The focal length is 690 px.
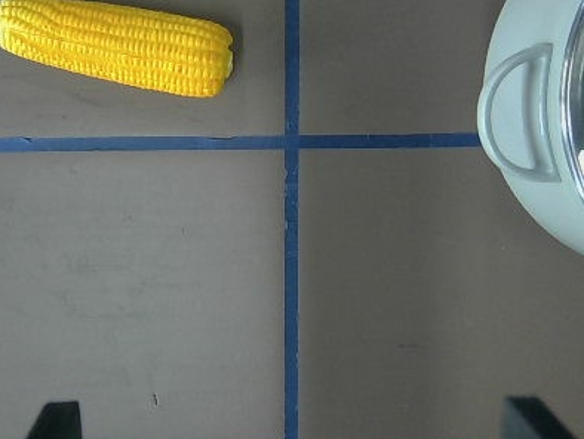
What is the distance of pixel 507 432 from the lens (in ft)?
0.493

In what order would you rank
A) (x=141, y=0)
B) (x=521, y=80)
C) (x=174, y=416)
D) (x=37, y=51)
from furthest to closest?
(x=174, y=416) → (x=141, y=0) → (x=37, y=51) → (x=521, y=80)

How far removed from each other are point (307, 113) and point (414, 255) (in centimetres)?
12.8

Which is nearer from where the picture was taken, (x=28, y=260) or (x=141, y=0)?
(x=141, y=0)

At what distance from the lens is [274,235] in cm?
49.8

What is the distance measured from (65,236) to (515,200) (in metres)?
0.323

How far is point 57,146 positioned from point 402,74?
24.9 cm

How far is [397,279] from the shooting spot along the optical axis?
509 mm

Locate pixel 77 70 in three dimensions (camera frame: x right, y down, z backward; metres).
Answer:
(-0.140, -0.098, -0.435)

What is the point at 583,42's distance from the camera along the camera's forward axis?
348 millimetres

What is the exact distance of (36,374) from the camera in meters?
0.513

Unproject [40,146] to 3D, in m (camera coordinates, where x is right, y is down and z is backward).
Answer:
(-0.180, -0.052, -0.476)

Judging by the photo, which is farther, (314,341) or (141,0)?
(314,341)

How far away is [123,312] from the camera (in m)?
0.505

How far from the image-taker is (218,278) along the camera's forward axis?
50.3cm

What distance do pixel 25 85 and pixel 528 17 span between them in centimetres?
33.3

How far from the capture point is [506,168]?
1.247 feet

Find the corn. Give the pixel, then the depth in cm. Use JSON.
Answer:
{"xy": [103, 45], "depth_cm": 41.9}
